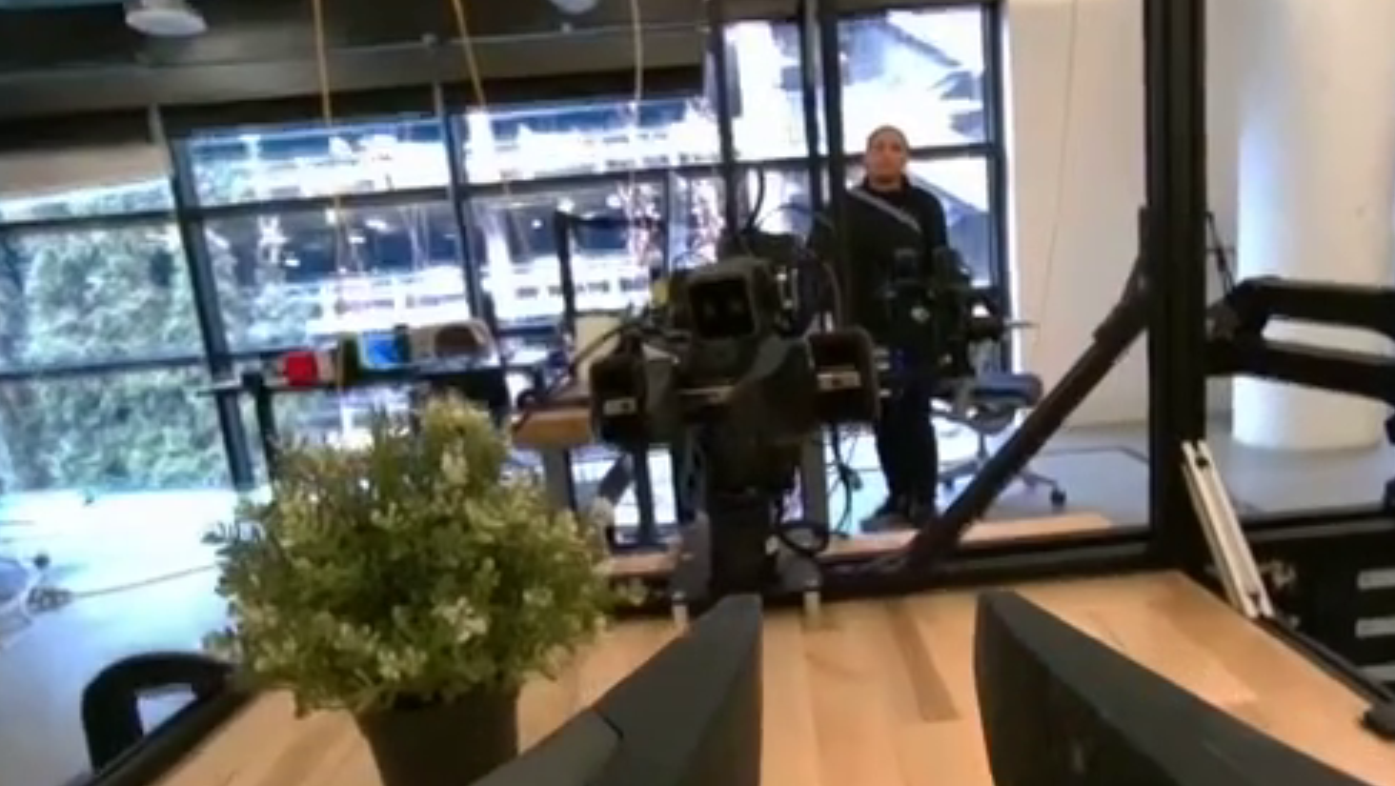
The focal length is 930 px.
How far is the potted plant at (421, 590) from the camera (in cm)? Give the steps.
Actual span ≈ 14.6 cm
Edges: (282, 474), (525, 678)
Span in the image = sqrt((525 - 282)^2 + (678 - 474)^2) = 317 px
Depth = focal length * actual span / span in the image = 930 * 14.6 / 317 = 42.8 cm
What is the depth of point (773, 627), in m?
0.727
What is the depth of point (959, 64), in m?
4.095
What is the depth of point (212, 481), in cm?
431.9
